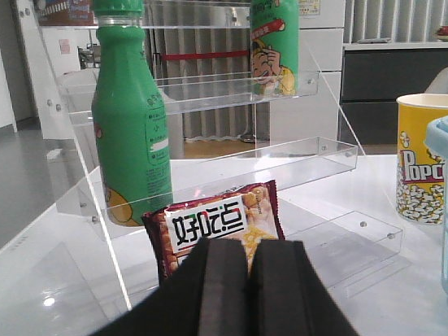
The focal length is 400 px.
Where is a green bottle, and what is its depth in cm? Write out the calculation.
Position in the image: (129, 121)
Endpoints: (92, 116), (165, 106)
Apparent size = sqrt((165 - 92)^2 + (116 - 106)^2) = 74 px
True size ≈ 6.4 cm
Distance from the camera = focal length * true size / apparent size = 400 * 6.4 / 74 = 34.6 cm
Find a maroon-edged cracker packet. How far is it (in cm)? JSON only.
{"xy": [222, 232], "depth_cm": 37.5}
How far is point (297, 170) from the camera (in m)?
0.48
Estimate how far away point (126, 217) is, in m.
0.37
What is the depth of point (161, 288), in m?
0.09
